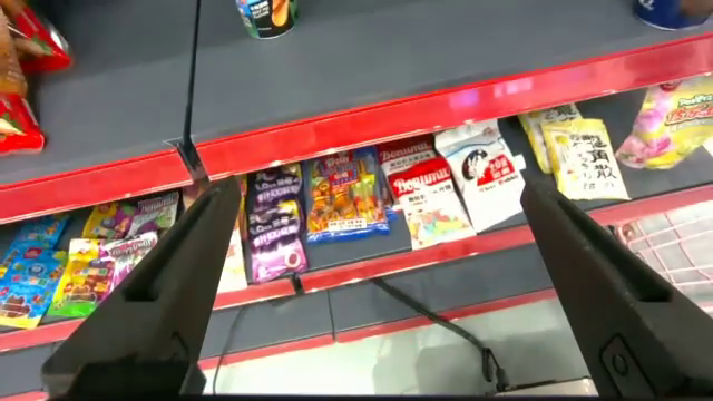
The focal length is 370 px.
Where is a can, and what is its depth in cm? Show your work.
Location: (273, 22)
Edges: (243, 19), (295, 19)
Apparent size = 295 - 243 = 52 px
Real size ≈ 5.8 cm
Distance = focal length × real size / apparent size = 370 × 5.8 / 52 = 41.3 cm
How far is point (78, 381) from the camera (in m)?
0.062
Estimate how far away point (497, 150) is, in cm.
73.5
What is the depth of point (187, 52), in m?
0.429
